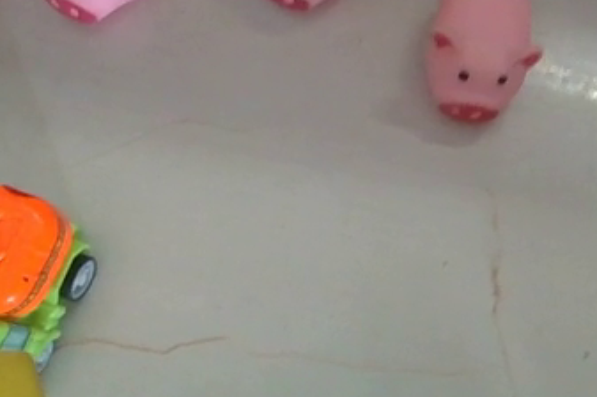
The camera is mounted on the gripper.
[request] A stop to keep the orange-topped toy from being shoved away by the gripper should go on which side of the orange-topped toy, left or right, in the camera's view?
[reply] left
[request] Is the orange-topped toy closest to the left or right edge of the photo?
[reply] left
